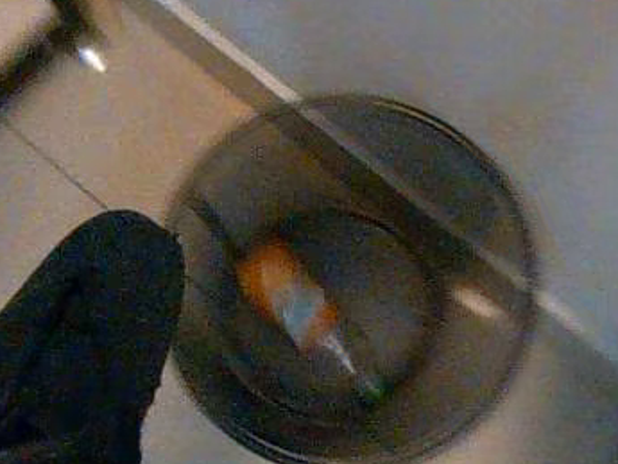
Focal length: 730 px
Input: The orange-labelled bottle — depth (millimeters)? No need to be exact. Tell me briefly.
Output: Estimated at 723mm.
